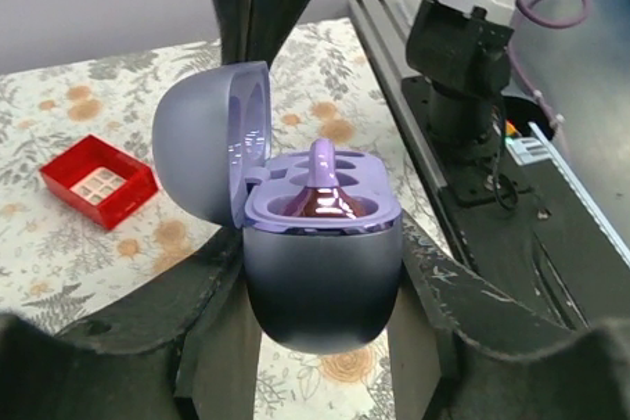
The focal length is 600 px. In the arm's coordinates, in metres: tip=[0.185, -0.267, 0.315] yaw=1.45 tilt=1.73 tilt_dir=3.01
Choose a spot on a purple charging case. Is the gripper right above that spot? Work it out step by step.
Purple charging case: pixel (323, 264)
Spot straight below the gripper: below the picture
Offset right in the picture: about 0.004 m
Offset up in the picture: about -0.043 m, after correcting for the viewing angle (in raw pixels, the point is above the landing spot)
Picture right, in the arm's axes = (cos(yaw), sin(yaw)) = (cos(1.45), sin(1.45)) = (0.121, 0.993)
Picture up, in the arm's axes = (-sin(yaw), cos(yaw)) = (-0.993, 0.121)
Move = offset right * picture right + offset up * picture up = 0.004 * (0.121, 0.993) + (-0.043) * (-0.993, 0.121) = (0.043, -0.001) m
Goal = tip + move = (0.185, -0.267) + (0.043, -0.001) = (0.228, -0.268) m
Distance to move = sqrt(0.043^2 + (-0.001)^2) = 0.043 m
Lined up (within 0.02 m)? 0.043 >= 0.02, so no
